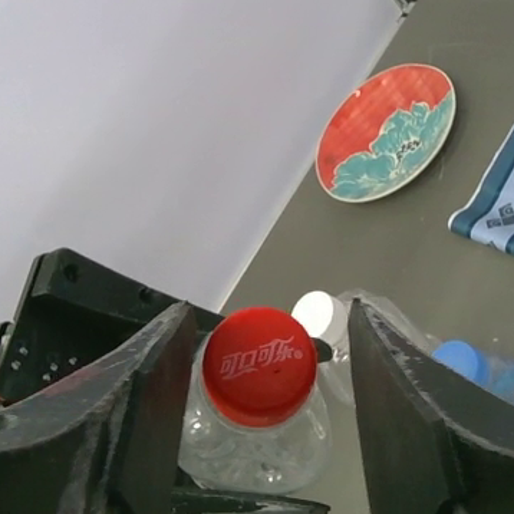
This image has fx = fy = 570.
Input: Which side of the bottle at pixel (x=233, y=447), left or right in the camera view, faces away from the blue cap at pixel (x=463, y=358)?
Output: Left.
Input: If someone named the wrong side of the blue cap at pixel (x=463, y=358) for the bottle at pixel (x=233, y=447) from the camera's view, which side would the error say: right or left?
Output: Right.
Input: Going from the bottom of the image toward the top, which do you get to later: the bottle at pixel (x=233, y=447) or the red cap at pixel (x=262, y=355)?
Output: The red cap.
